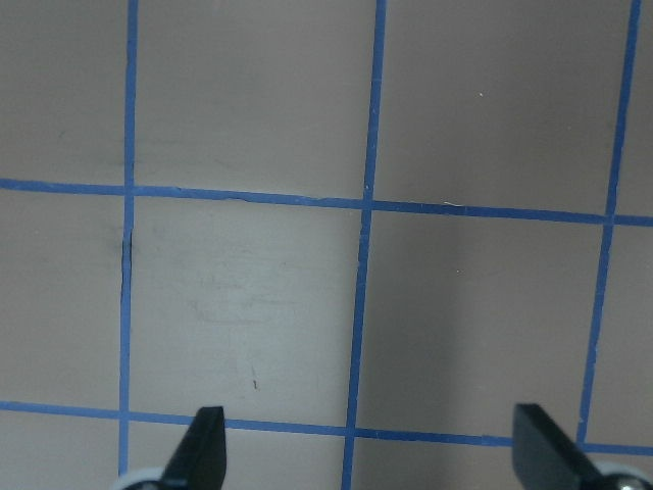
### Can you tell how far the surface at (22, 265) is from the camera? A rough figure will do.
The surface at (22, 265) has a depth from the camera of 49 centimetres.

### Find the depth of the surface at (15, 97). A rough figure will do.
The range from the camera to the surface at (15, 97) is 47 centimetres.

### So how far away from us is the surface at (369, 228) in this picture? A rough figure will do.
Relative to the camera, the surface at (369, 228) sits at a depth of 48 centimetres.

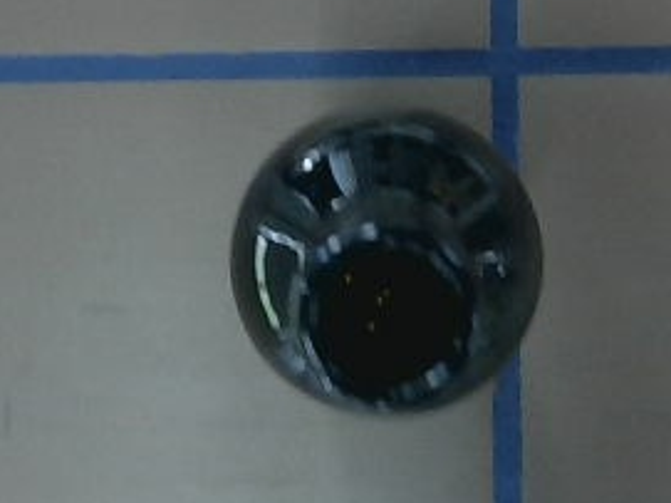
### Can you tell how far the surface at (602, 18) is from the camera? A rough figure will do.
The surface at (602, 18) has a depth from the camera of 40 centimetres.

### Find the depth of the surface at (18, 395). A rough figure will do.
The range from the camera to the surface at (18, 395) is 42 centimetres.

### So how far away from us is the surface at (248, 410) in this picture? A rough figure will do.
Relative to the camera, the surface at (248, 410) sits at a depth of 42 centimetres.

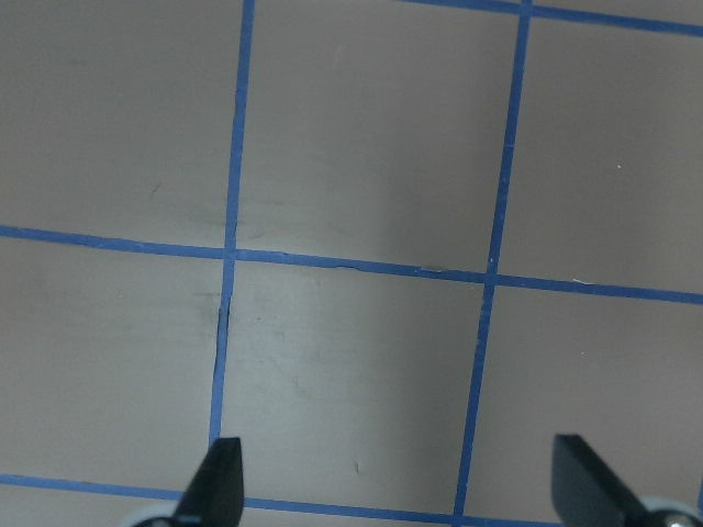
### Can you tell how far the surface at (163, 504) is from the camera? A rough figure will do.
The surface at (163, 504) has a depth from the camera of 49 centimetres.

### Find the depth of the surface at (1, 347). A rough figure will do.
The range from the camera to the surface at (1, 347) is 47 centimetres.

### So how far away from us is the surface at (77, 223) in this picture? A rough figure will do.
Relative to the camera, the surface at (77, 223) sits at a depth of 46 centimetres.

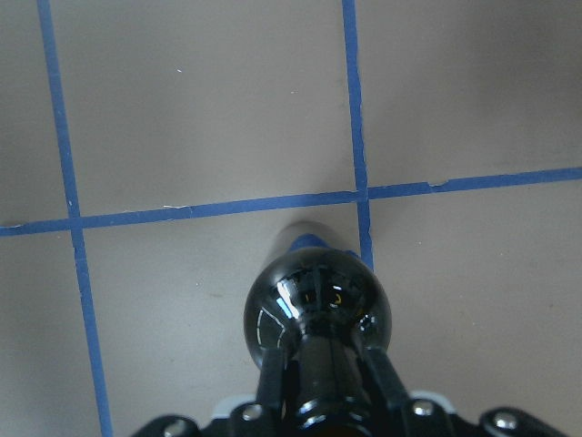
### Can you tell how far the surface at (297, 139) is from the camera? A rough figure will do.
The surface at (297, 139) has a depth from the camera of 34 centimetres.

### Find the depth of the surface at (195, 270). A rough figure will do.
The range from the camera to the surface at (195, 270) is 36 centimetres.

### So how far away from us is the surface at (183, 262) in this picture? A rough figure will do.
Relative to the camera, the surface at (183, 262) sits at a depth of 36 centimetres.

